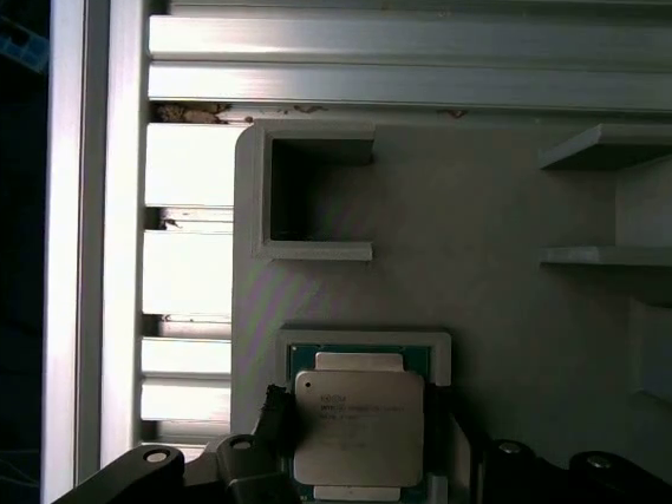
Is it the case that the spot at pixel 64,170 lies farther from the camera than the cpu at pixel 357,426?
Yes.
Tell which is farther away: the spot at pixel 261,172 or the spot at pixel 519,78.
The spot at pixel 519,78.
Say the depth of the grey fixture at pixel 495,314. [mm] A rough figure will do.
164 millimetres.
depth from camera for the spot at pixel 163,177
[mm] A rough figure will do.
174 millimetres.
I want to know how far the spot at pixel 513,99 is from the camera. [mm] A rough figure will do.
170 millimetres.
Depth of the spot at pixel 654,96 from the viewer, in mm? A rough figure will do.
169 millimetres.
